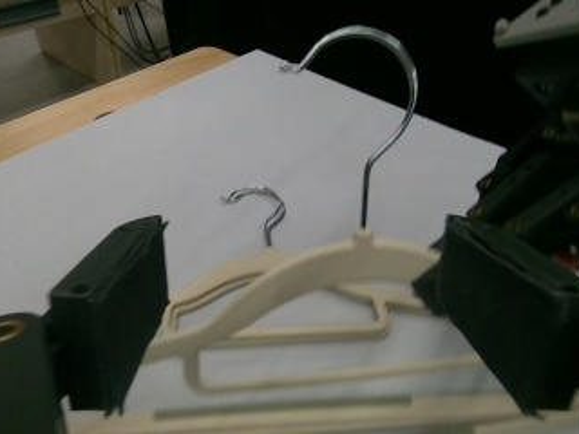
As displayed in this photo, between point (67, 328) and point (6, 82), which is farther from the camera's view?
point (6, 82)

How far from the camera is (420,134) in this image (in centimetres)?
46.6

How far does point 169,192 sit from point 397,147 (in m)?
0.253

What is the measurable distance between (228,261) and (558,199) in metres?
0.208

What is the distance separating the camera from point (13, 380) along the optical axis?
5.2 centimetres

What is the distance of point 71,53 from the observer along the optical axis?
1621 millimetres

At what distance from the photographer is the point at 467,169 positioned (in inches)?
16.90

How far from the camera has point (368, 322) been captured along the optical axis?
280 mm

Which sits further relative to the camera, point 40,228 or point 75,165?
point 75,165

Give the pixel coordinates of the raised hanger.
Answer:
(313, 272)

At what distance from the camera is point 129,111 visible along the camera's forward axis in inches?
16.96

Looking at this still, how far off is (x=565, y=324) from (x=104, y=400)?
0.080 metres

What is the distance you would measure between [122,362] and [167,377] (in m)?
0.177

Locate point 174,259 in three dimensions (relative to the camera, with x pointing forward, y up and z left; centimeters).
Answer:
(29.7, -3.3, 8.9)

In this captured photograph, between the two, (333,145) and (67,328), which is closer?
(67,328)

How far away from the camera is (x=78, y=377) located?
2.67 inches

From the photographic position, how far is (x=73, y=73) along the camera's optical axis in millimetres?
1649

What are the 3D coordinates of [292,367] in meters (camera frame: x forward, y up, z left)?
(0.249, -0.096, -0.002)
